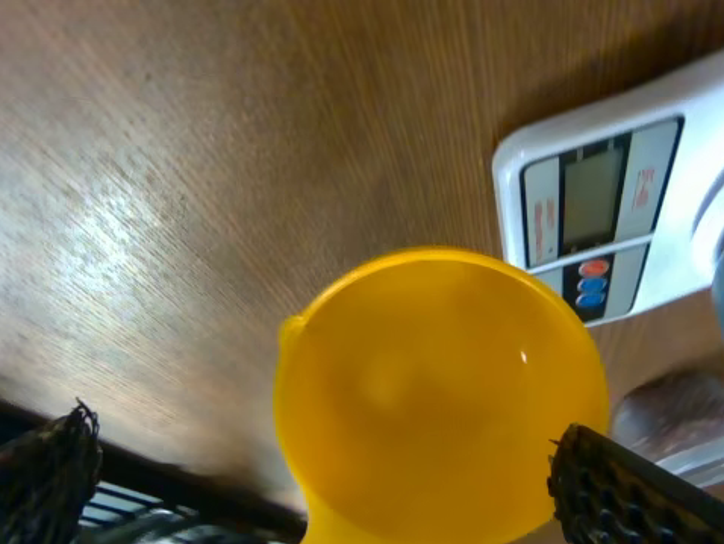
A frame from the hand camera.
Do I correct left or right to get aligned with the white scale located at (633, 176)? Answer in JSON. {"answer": "right"}
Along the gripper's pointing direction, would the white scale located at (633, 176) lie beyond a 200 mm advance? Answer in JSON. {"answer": false}
